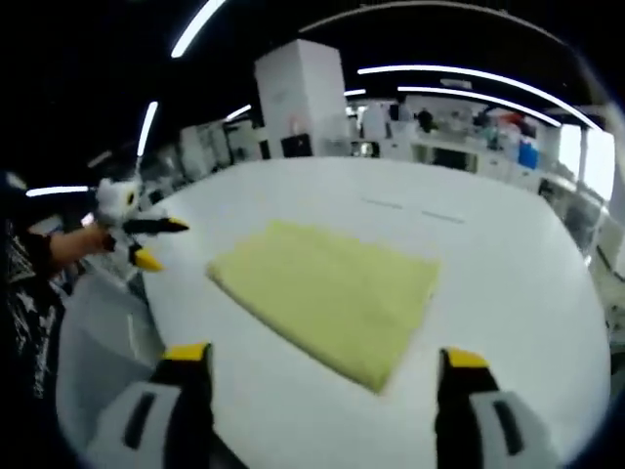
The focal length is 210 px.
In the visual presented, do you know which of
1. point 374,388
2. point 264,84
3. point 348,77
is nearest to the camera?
point 374,388

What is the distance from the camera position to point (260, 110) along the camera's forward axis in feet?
8.568

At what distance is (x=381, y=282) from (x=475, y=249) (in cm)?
22.2

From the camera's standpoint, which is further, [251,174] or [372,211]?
[251,174]

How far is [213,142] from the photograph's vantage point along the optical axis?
4596mm

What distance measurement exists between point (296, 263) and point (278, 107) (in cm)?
304.8

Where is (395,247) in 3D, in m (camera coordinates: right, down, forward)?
(0.134, -0.008, 0.357)

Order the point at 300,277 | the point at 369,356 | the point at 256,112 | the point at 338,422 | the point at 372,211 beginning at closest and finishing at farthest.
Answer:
the point at 338,422 < the point at 369,356 < the point at 300,277 < the point at 372,211 < the point at 256,112

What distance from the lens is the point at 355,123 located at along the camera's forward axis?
2.305 metres

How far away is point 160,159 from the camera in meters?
3.638

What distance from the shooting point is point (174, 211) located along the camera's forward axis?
2.705ft

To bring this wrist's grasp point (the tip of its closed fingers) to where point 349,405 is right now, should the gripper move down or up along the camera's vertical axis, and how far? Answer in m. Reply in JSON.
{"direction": "down", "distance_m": 0.095}

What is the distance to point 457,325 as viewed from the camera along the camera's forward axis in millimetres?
208

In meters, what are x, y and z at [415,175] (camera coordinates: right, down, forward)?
(0.388, -0.314, 0.741)

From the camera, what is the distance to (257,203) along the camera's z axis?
65.4cm

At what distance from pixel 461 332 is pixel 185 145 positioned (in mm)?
6101

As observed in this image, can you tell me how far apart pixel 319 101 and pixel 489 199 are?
2770 mm

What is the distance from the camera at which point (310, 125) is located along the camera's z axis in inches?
94.90

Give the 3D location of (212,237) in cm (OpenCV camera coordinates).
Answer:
(-29.0, -3.7, 49.5)

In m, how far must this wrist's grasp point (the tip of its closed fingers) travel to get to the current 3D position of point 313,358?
0.106

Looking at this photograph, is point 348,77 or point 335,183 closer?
point 335,183

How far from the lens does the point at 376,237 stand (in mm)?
394

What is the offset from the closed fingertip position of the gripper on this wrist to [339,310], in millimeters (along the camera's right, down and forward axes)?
(13, 22, 135)

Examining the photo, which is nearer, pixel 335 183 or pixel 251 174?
pixel 335 183

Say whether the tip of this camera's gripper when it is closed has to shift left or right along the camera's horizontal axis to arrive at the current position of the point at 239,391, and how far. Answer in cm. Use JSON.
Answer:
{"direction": "left", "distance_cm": 10.2}

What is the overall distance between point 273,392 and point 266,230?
1.211 ft

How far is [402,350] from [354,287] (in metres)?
0.118
